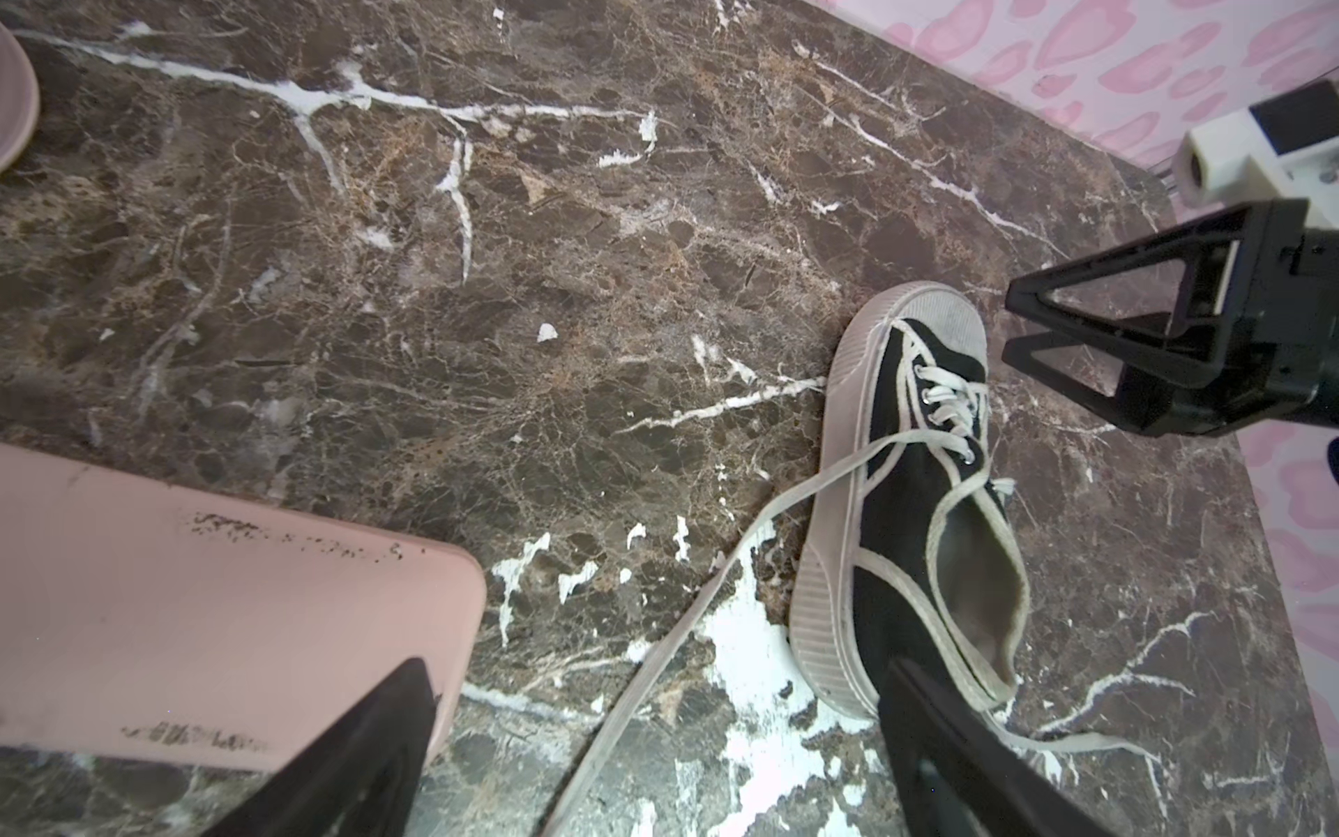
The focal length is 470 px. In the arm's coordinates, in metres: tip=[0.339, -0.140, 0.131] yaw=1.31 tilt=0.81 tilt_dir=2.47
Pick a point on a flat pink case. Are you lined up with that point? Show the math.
Flat pink case: at (217, 593)
Going straight down, the gripper lands at: (536, 618)
Gap right in the picture ≈ -0.101 m
Gap up in the picture ≈ 0.014 m
Picture right, in the arm's axes = (cos(yaw), sin(yaw)) = (cos(1.31), sin(1.31)) = (0.258, 0.966)
Picture up, in the arm's axes = (-sin(yaw), cos(yaw)) = (-0.966, 0.258)
Move = gap right × picture right + gap up × picture up = -0.101 × (0.258, 0.966) + 0.014 × (-0.966, 0.258) = (-0.040, -0.094) m
Goal = tip + move = (0.339, -0.140) + (-0.040, -0.094) = (0.299, -0.234) m
Distance to move = √((-0.040)² + (-0.094)²) = 0.102 m
Lined up (within 0.02 m)? 0.102 ≥ 0.02, so no
